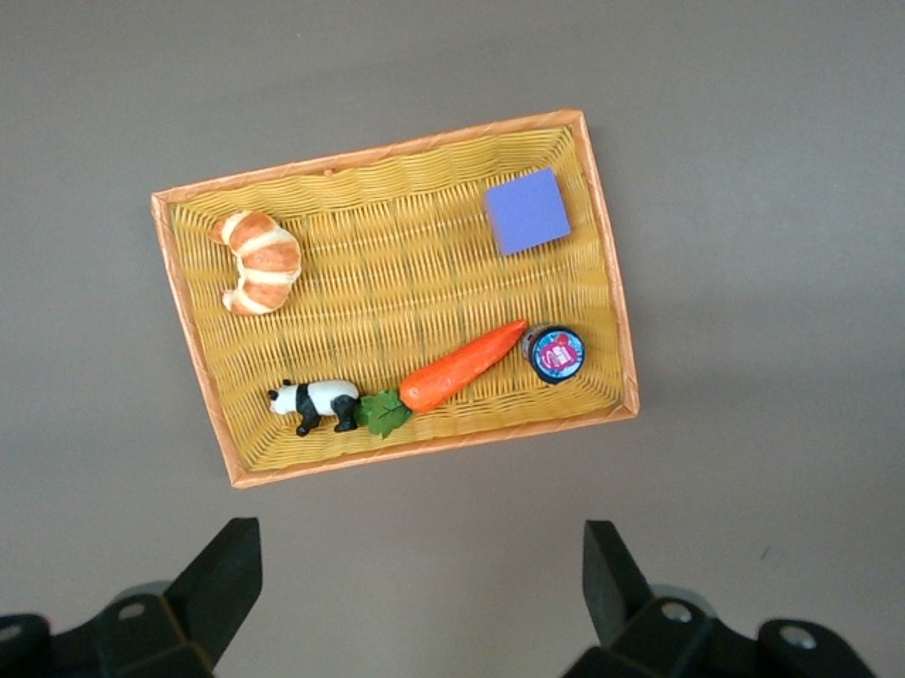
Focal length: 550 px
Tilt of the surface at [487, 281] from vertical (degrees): 88
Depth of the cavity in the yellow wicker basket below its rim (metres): 0.063
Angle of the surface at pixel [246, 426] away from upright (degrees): 28
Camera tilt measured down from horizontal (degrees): 84
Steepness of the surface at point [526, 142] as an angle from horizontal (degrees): 63
